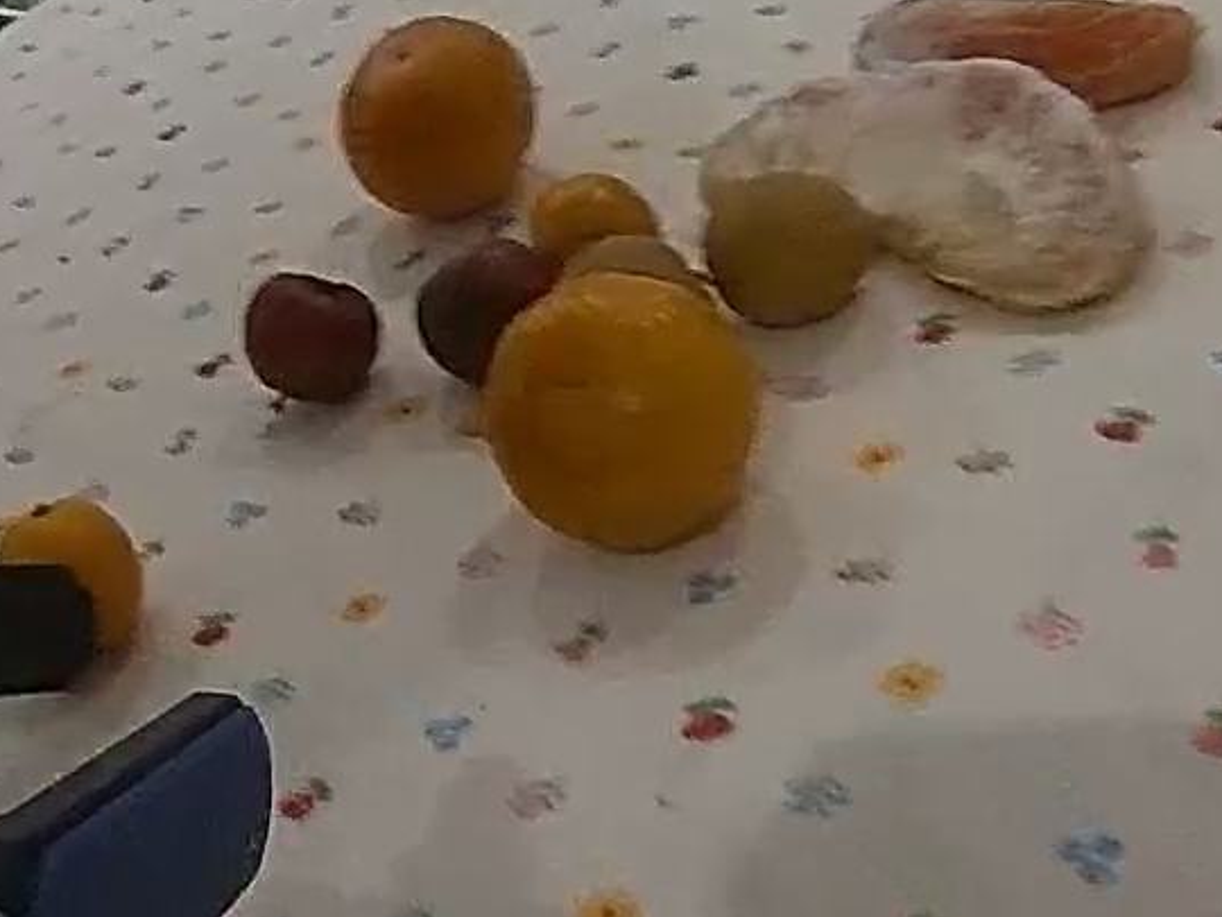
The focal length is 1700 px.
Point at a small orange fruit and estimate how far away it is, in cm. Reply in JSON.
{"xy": [437, 98], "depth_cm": 32.7}
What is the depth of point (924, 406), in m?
0.259
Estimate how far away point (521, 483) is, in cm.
24.1
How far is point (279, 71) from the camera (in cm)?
43.9
